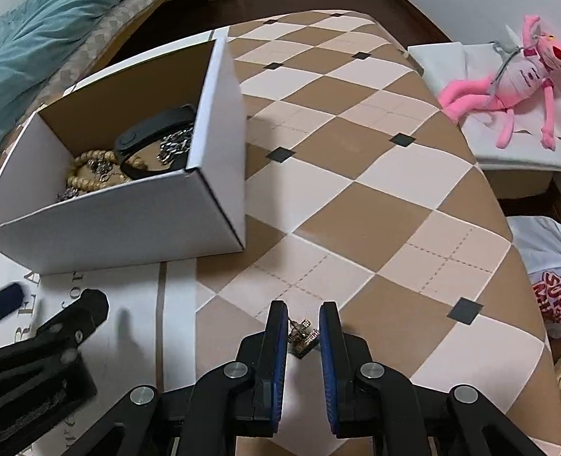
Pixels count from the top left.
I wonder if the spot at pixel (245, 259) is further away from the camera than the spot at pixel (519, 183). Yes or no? No.
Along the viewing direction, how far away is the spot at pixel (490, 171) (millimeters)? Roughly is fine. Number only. 482
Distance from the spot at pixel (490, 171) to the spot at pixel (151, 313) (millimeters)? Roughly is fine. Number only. 596
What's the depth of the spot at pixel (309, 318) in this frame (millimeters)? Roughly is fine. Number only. 144
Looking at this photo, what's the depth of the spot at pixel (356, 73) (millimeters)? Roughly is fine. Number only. 237
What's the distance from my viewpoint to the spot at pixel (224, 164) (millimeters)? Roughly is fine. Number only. 143
